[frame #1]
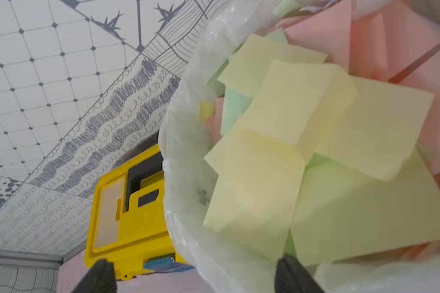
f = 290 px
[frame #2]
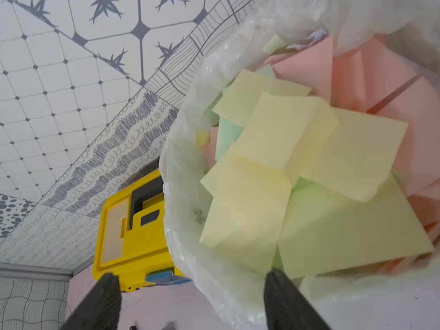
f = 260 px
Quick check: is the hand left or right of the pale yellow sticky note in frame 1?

left

